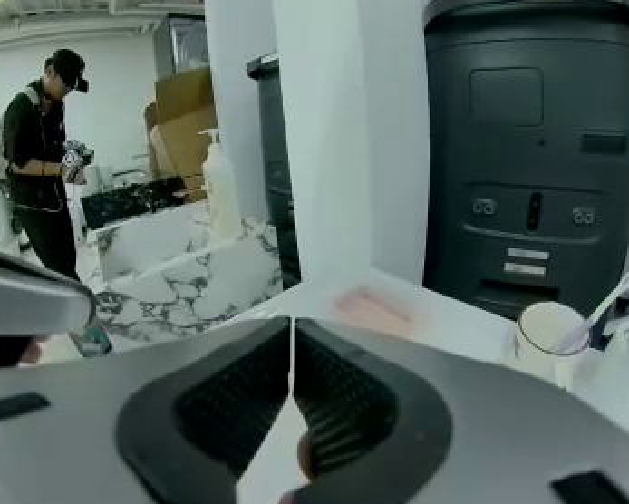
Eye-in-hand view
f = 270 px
<question>How far from the camera would you say point x=319, y=283 is in inches? Tell me briefly.</question>
<answer>It's about 19.3 in away.</answer>
<question>How far from the camera would you say point x=522, y=162 is in inches? Tell me briefly.</question>
<answer>The camera is 19.6 in from point x=522, y=162.</answer>
<question>Is the gap between the camera and point x=254, y=176 smaller than 20 in? (yes/no)</question>
<answer>no</answer>
<question>depth of point x=214, y=44
(in inches) Tell me briefly.</question>
<answer>It's 38.9 in away.</answer>
<question>I'm trying to tell which is farther from the camera, point x=131, y=91 or point x=283, y=49. Tell me briefly.</question>
<answer>Point x=131, y=91, it's more distant.</answer>
<question>What is the depth value of point x=472, y=249 in inches? Tell me briefly.</question>
<answer>About 25.6 in from the camera.</answer>
